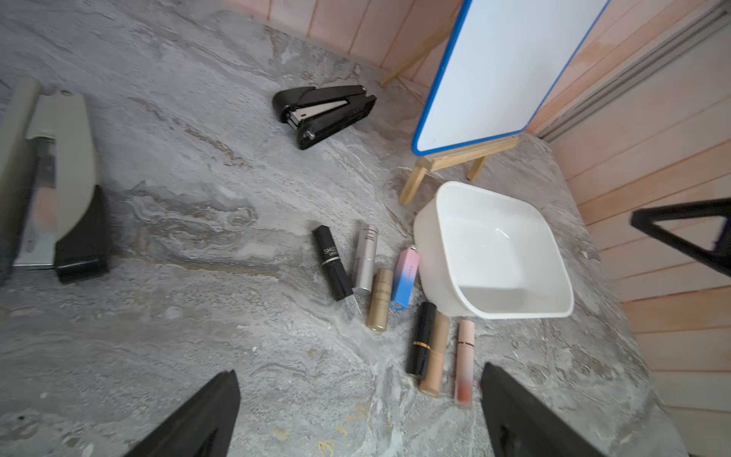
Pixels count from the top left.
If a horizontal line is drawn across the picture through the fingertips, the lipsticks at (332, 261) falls above it.
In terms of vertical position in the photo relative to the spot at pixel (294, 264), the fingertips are further down.
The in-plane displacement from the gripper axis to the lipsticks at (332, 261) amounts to 1.1 inches left and 2.2 inches down.
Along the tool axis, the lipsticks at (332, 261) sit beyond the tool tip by 6.3 inches.
